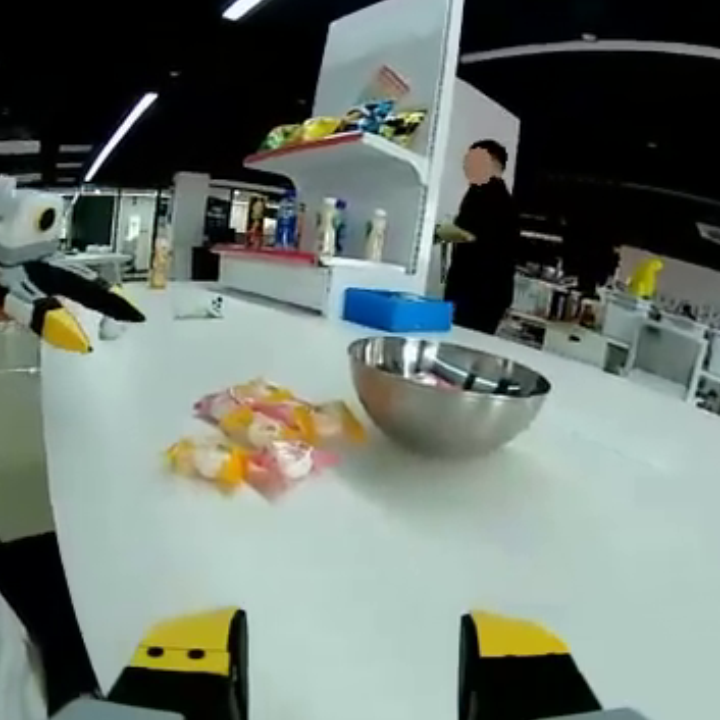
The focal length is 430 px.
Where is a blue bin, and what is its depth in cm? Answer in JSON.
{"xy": [372, 309], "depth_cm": 109.5}
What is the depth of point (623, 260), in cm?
558.7
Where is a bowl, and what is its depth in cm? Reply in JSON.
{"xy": [449, 400], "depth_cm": 32.6}
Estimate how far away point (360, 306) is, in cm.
112.2
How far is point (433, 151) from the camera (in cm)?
119.2
